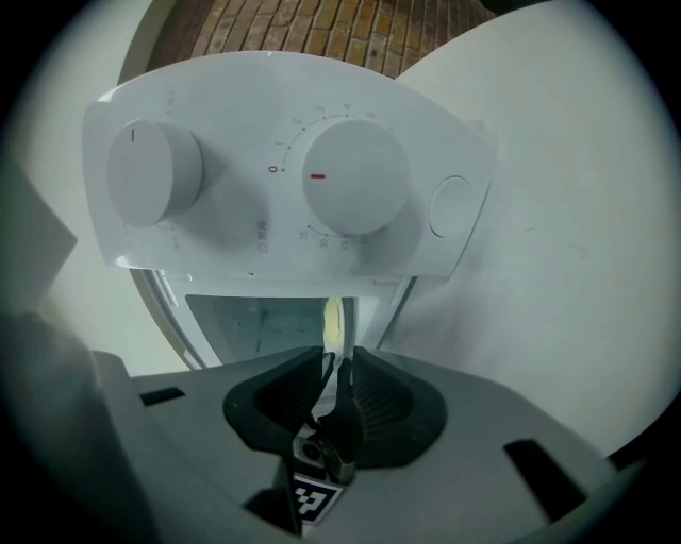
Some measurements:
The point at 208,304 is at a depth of 14.8 centimetres.
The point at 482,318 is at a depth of 8.7 centimetres.
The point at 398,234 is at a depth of 7.9 centimetres.
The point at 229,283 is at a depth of 10.2 centimetres.
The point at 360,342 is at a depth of 19.8 centimetres.
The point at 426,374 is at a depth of 6.1 centimetres.
